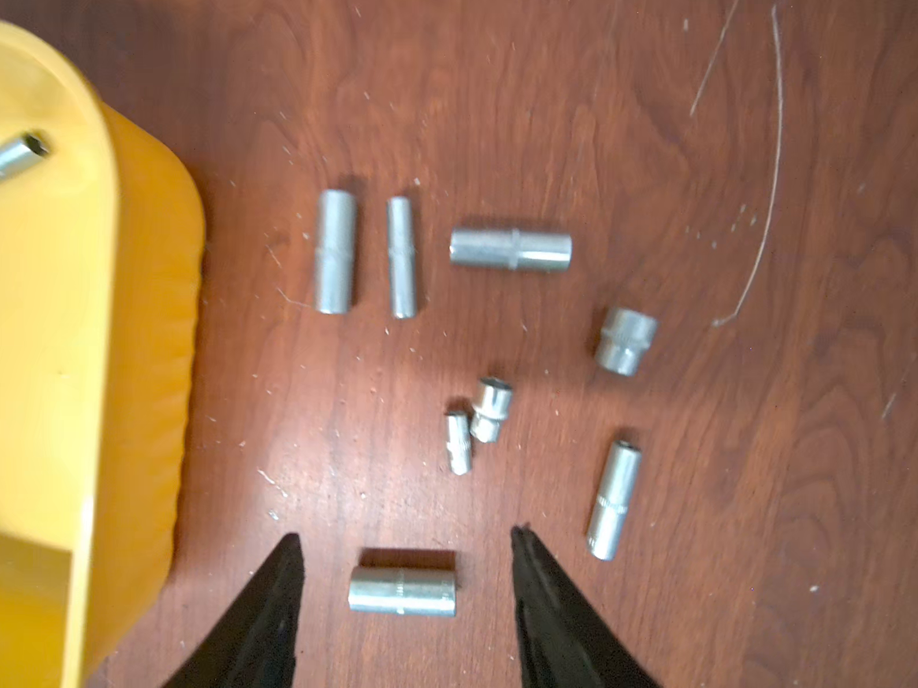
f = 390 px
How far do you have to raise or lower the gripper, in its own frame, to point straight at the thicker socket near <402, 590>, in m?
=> down by 0.080 m
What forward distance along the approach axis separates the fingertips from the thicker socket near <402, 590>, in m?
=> 0.043 m
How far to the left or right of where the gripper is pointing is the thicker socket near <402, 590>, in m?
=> left by 0.007 m
